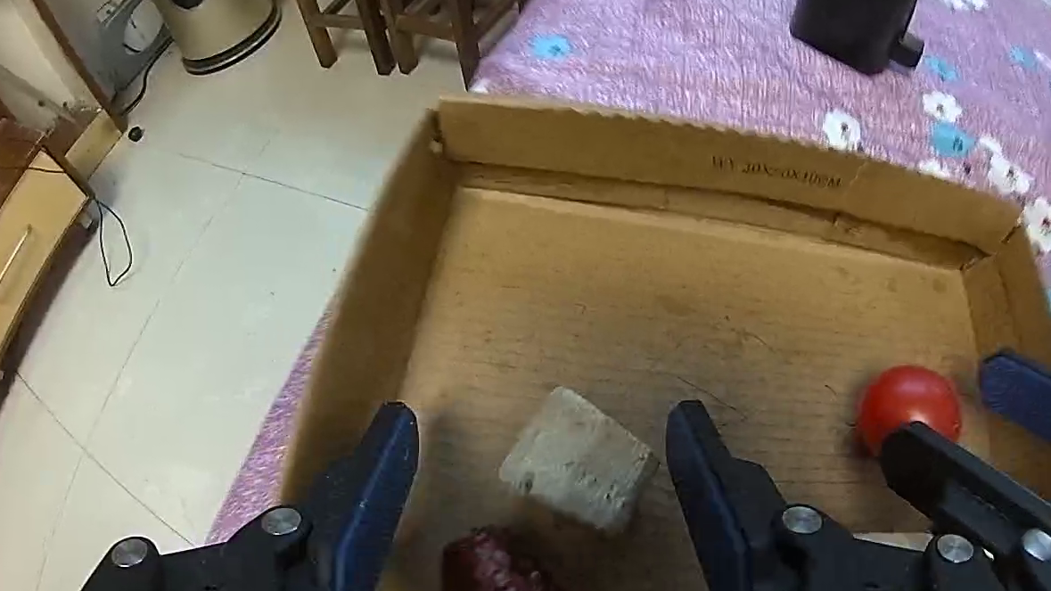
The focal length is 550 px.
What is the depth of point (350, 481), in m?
0.09
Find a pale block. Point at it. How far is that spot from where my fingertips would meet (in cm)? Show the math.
Where the fingertips would meet: pixel (539, 414), depth ≈ 13.1 cm
Pale block: pixel (576, 471), depth ≈ 10.3 cm
Ahead = object depth - fingertip depth = 10.3 - 13.1 = -2.8 cm
Right of the fingertips ≈ 0.7 cm
Down from the fingertips ≈ 0.5 cm
Distance = √(ahead² + right² + down²) = √((-2.8)² + 0.7² + 0.5²) = 2.9 cm
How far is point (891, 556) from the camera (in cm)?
6.6
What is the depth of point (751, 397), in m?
0.14
